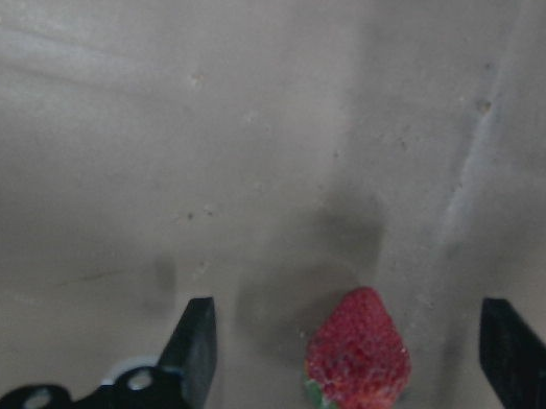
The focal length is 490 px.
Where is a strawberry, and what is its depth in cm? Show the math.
Location: (356, 364)
Endpoints: (307, 347), (405, 347)
Size in the image = 405 − 307 = 98 px
Physical size ≈ 3.2 cm
Distance from the camera = focal length × physical size / size in the image = 490 × 3.2 / 98 = 16.0 cm
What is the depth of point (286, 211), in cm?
15.5
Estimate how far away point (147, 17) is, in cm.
13.1
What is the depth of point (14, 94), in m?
0.13
